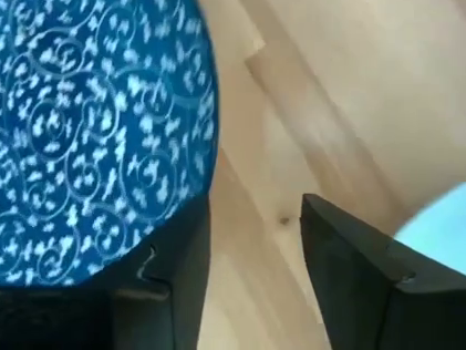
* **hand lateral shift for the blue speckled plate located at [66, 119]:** Left 10 centimetres
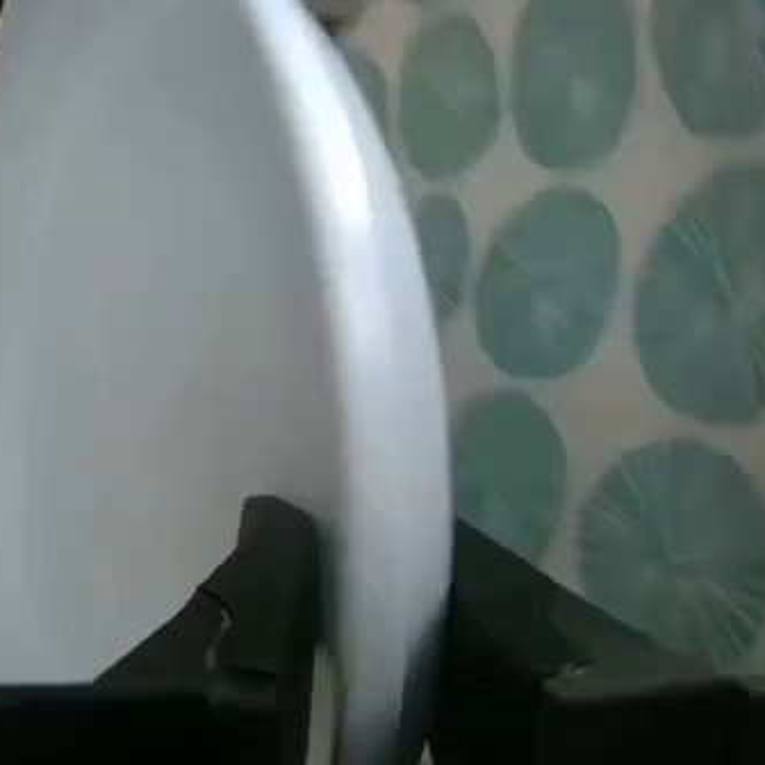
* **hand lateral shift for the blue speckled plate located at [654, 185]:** Right 4 centimetres
